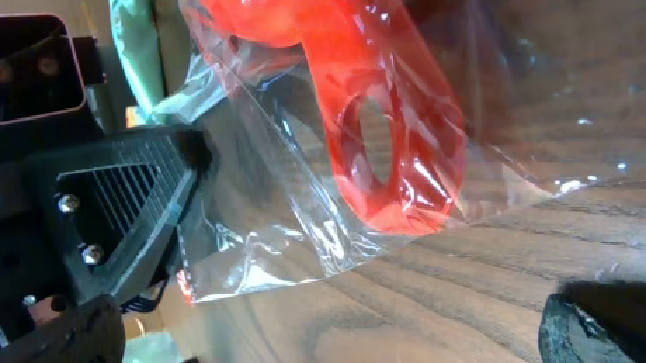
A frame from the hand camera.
Operator: Distance the end effector must still advance to come level with the scoop?
Robot: Roughly 3.7 cm.
Operator: In its own camera frame, must the tool tip rise or drop to point straight at the scoop?
Robot: Up.
